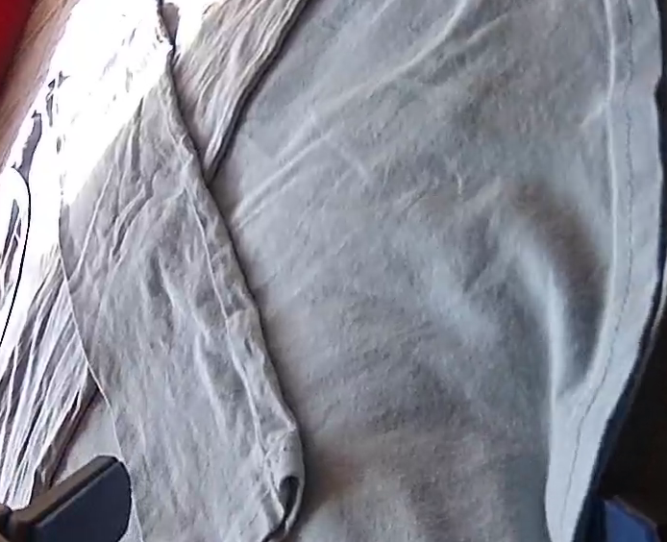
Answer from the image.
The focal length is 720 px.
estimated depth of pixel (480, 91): 0.197 meters
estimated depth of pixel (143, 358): 0.287 meters
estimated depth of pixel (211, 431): 0.234 meters
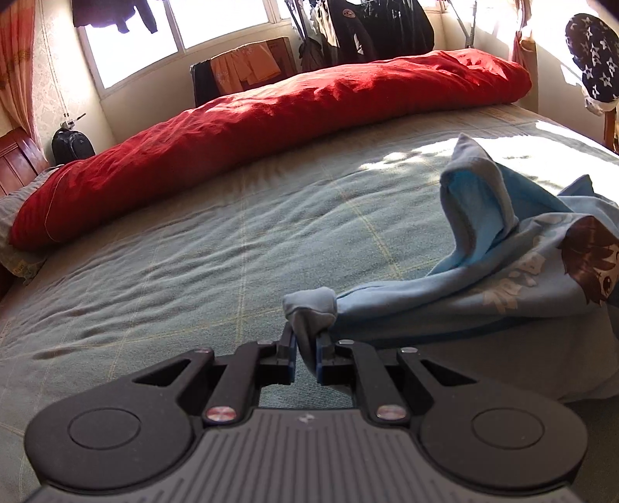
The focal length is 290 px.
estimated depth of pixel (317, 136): 0.640 meters
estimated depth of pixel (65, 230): 0.617 meters
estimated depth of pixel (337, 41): 1.185 meters
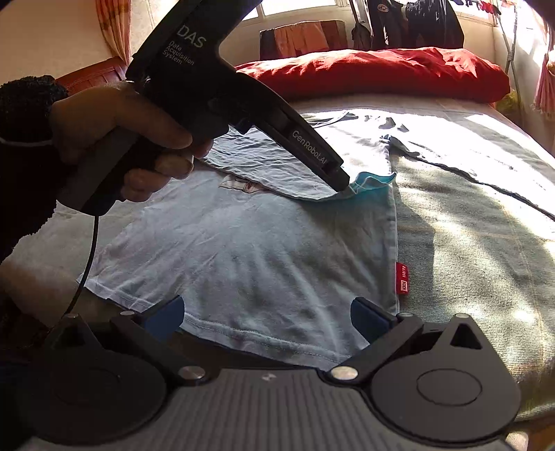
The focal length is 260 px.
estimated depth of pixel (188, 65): 0.108 meters
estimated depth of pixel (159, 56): 0.098 meters
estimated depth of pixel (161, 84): 0.116 meters
